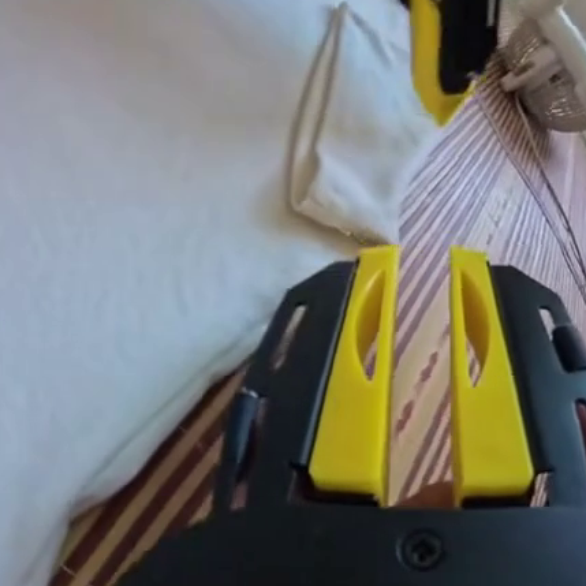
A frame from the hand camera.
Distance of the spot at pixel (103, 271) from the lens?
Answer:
15.8cm
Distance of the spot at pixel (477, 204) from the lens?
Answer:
33.2cm
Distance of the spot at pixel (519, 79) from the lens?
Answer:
51.0cm
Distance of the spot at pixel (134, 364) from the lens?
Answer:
15.6cm
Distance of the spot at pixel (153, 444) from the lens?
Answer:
15.1cm
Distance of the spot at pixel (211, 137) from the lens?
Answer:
19.3cm
